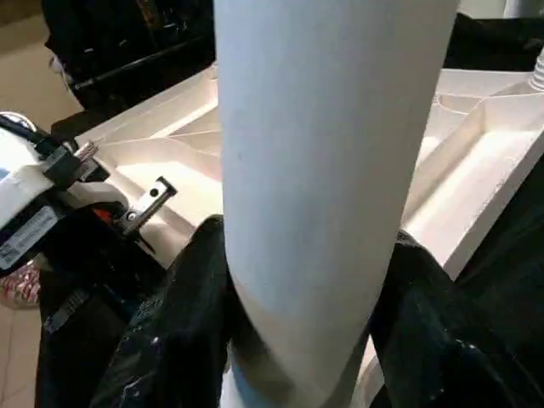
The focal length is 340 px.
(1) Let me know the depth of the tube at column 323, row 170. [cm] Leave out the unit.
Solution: 5.0
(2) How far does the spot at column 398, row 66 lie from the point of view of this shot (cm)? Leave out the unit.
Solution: 4.4
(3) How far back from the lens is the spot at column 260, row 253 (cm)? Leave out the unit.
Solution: 6.1
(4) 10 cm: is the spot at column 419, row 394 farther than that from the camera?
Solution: No
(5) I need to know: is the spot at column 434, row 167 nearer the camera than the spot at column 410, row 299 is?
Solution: No
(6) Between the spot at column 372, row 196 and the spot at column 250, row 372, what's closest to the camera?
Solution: spot at column 372, row 196
